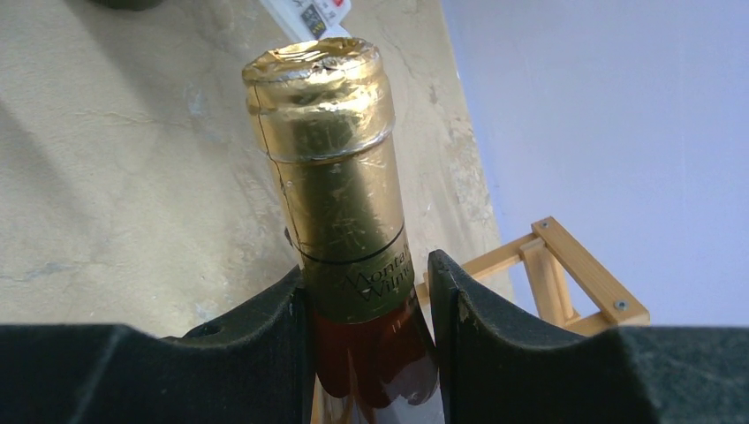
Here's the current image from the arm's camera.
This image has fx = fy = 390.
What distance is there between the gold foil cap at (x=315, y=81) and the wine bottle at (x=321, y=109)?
6 mm

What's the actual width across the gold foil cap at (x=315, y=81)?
30 mm

